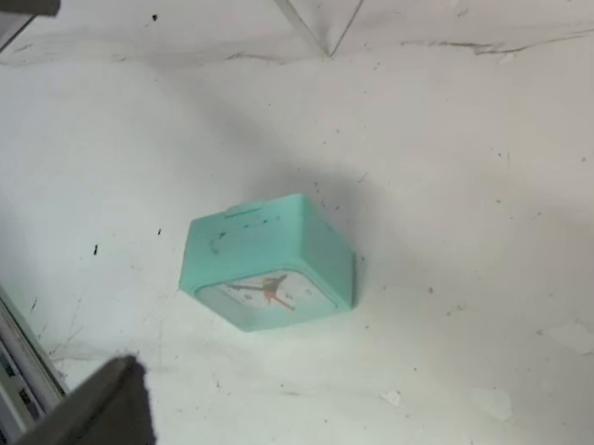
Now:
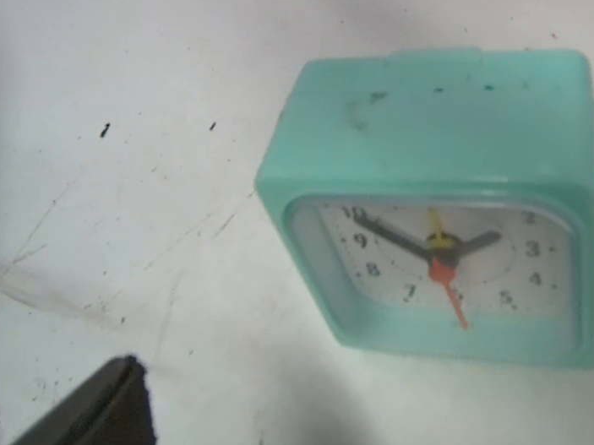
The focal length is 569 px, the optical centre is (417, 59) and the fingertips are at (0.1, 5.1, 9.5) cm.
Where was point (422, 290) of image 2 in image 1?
[269, 300]
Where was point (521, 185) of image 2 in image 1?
[279, 265]
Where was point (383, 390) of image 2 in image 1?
[268, 346]
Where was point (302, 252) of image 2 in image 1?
[209, 305]
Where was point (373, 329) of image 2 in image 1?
[256, 321]
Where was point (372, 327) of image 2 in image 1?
[255, 321]
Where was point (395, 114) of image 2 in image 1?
[230, 242]
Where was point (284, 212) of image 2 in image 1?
[195, 293]
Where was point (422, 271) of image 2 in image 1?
[264, 296]
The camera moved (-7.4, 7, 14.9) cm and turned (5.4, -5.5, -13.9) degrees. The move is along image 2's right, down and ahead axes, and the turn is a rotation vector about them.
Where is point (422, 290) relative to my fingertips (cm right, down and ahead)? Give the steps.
Same point in image 1: (269, 300)
Lens distortion: small
With the camera's turn undone = (269, 300) rotated by (-5.4, 5.5, 13.9) degrees = (260, 321)
Parallax in x = 260 - 422 = -162 px
Pixels from centre = 260 - 417 = -157 px
Depth = (focal length * move right - pixels from centre * move ahead) / parallax = (569 * (-7.4) - (-157) * 14.9) / (-162) = (-4210.6 - (-2339.3)) / (-162) = -1871.3 / (-162) = 11.6 cm
Right of the camera ~ 0.1 cm
Down from the camera ~ 4.4 cm
Offset = (right, down, depth) - fingertips = (0.1, 4.4, 11.6) - (0.1, 5.1, 9.5) = (0.0, -0.7, 2.1) cm
Between the fingers? no
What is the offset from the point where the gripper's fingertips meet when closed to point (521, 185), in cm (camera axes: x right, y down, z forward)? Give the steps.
Same point in image 1: (279, 265)
Lens distortion: small
With the camera's turn undone = (279, 265) rotated by (-5.4, 5.5, 13.9) degrees = (279, 288)
Parallax in x = 279 - 521 = -242 px
Pixels from centre = 279 - 417 = -138 px
Depth = (focal length * move right - pixels from centre * move ahead) / parallax = (569 * (-7.4) - (-138) * 14.9) / (-242) = (-4210.6 - (-2056.2)) / (-242) = -2154.4 / (-242) = 8.9 cm
Right of the camera ~ 1.6 cm
Down from the camera ~ 1.8 cm
Offset = (right, down, depth) - fingertips = (1.6, 1.8, 8.9) - (0.1, 5.1, 9.5) = (1.5, -3.3, -0.6) cm
Between the fingers? no
